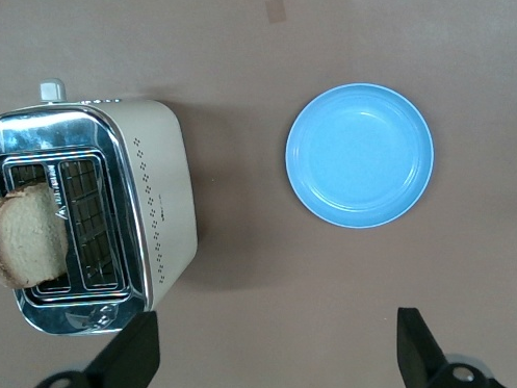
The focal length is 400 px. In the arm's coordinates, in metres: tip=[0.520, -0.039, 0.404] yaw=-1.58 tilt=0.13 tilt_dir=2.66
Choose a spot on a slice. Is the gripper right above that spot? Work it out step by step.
Slice: at (24, 235)
Spot straight below the gripper: (315, 150)
Gap right in the image ≈ -0.280 m
Gap up in the image ≈ -0.049 m
Image right, in the arm's axes = (cos(yaw), sin(yaw)) = (cos(-1.58), sin(-1.58)) = (-0.009, -1.000)
Image up, in the arm's axes = (-sin(yaw), cos(yaw)) = (1.000, -0.009)
Move = gap right × image right + gap up × image up = -0.280 × (-0.009, -1.000) + (-0.049) × (1.000, -0.009) = (-0.046, 0.280) m
Target = tip + move = (0.520, -0.039) + (-0.046, 0.280) = (0.474, 0.241) m
Distance to move = √((-0.046)² + 0.280²) = 0.284 m
Lined up (within 0.02 m)? 0.284 ≥ 0.02, so no
